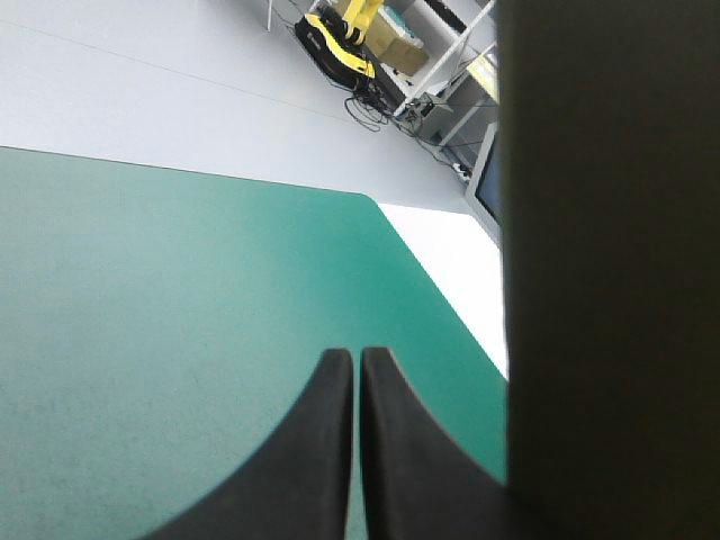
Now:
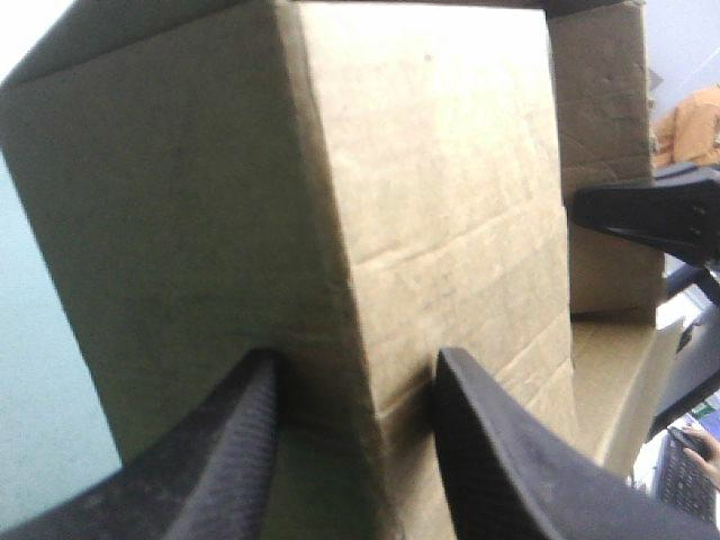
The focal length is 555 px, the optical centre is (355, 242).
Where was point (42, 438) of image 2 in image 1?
[115, 417]
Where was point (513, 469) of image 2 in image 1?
on the gripper
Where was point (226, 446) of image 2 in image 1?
on the gripper
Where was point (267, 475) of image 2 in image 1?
on the gripper
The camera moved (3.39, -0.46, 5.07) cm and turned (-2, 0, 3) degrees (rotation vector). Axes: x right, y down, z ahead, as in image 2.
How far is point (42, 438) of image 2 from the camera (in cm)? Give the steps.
In image 1: (115, 417)
Lens distortion: small
With the camera's turn undone = (115, 417) rotated by (2, 0, -3) degrees = (126, 408)
Shift in x = 126 − 42 = 84 px
Pixels from centre = 126 − 355 = -229 px
Depth = (focal length × move right − pixels from centre × move ahead) / shift = (555 × 3.39 − (-229) × 5.07) / 84 = (1881.45 − (-1161.03)) / 84 = 3042.48 / 84 = 36.2 cm
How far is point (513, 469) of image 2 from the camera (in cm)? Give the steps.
In image 1: it moves with the camera, so can't triangulate
Depth ≈ 7.3 cm
